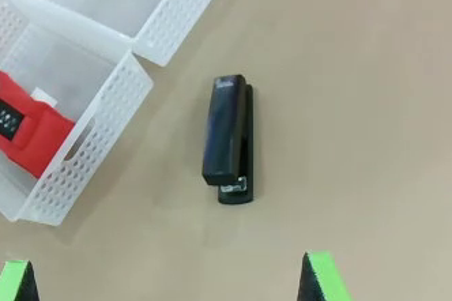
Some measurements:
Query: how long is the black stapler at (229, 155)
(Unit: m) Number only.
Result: 0.118
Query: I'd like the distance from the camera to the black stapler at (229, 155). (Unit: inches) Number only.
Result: 16.2
